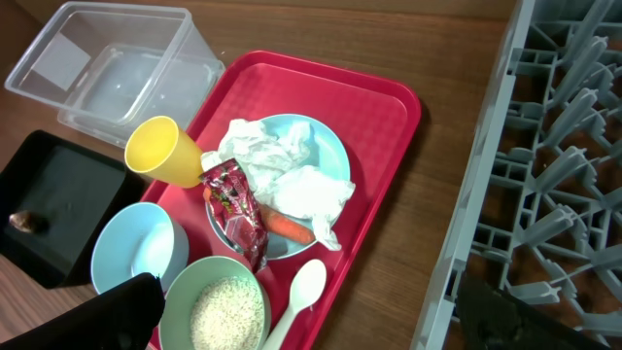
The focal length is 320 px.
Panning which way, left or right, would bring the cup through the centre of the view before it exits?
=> Left.
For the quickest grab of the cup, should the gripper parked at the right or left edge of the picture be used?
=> Left.
